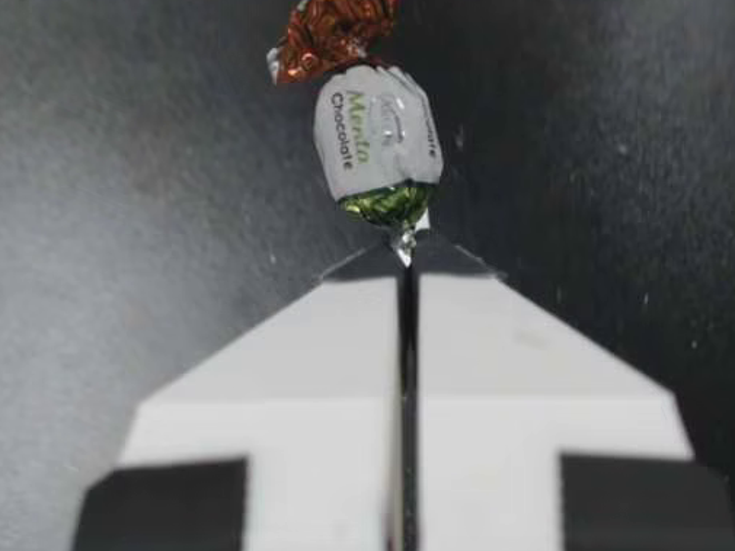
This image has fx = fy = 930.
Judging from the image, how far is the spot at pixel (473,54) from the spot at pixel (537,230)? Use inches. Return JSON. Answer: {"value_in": 2.6}
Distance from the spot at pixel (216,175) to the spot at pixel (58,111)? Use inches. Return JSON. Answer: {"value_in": 2.5}
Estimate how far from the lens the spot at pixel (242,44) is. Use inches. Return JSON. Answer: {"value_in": 13.0}
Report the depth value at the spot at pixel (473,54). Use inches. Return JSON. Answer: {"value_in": 12.5}
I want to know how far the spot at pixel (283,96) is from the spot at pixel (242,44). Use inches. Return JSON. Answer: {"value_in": 1.0}
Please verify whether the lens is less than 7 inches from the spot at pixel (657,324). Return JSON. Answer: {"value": false}
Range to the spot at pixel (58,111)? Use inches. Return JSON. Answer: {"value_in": 13.2}
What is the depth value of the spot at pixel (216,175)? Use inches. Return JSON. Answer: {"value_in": 12.7}
